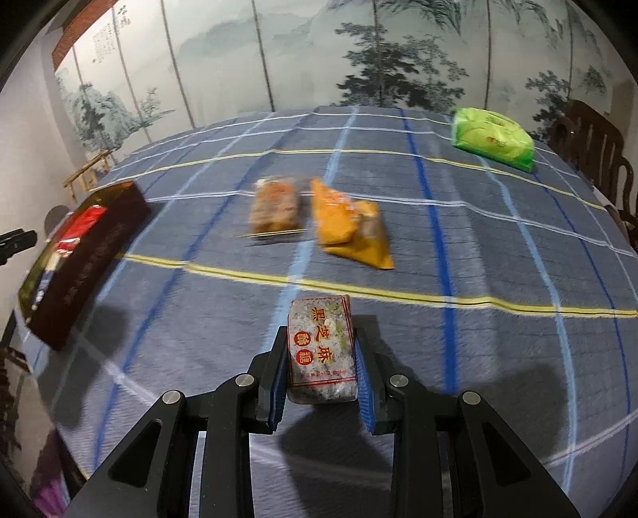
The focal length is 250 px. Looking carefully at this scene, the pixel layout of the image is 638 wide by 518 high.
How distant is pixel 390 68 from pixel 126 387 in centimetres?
114.7

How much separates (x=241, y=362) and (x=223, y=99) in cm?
129.2

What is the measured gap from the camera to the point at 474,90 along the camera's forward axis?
68.3cm

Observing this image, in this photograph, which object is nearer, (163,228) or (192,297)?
(192,297)

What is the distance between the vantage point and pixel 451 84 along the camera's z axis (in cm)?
69.5

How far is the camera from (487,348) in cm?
12.0

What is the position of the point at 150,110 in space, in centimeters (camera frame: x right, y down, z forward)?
(-106.7, -100.6, 101.4)

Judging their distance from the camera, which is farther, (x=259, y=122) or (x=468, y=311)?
(x=259, y=122)

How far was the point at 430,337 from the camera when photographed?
0.132 meters

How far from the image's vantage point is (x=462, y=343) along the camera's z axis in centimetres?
12.5

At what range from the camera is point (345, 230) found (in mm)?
153

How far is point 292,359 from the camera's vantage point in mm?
102

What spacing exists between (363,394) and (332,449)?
0.047 meters

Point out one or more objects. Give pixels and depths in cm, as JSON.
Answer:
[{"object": "blue plaid tablecloth", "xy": [498, 255], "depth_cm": 16.3}, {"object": "green soft pack", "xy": [492, 137], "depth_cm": 25.0}, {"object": "grey speckled wrapped bar", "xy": [321, 346], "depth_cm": 10.4}, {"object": "orange-yellow pouch", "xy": [347, 224], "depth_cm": 15.5}]

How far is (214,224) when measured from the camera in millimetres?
227

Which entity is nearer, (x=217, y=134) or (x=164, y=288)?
(x=164, y=288)

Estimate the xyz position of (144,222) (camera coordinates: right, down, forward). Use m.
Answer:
(-0.232, -0.064, 0.261)

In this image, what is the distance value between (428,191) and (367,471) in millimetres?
242
